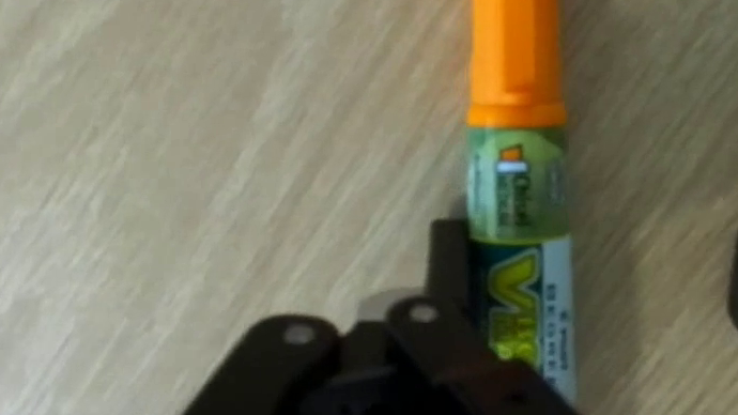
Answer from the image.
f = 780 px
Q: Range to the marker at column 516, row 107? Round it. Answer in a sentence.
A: The estimated depth of the marker at column 516, row 107 from the camera is 15 centimeters.
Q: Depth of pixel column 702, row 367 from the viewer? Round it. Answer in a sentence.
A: The camera is separated from pixel column 702, row 367 by 17 centimeters.
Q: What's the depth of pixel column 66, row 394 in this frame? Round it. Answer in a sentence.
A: Seen from the camera, pixel column 66, row 394 lies at a depth of 19 centimeters.
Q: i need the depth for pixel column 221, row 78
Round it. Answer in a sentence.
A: Looking through the camera, pixel column 221, row 78 is about 17 centimeters away.
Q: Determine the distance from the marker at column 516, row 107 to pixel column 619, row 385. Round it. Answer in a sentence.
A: The actual distance between the marker at column 516, row 107 and pixel column 619, row 385 is close to 7 centimeters.
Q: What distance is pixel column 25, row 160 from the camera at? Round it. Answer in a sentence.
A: From the viewpoint of this photo, pixel column 25, row 160 is 18 centimeters away.
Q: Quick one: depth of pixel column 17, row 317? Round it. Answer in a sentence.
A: From the lens, pixel column 17, row 317 is about 18 centimeters away.
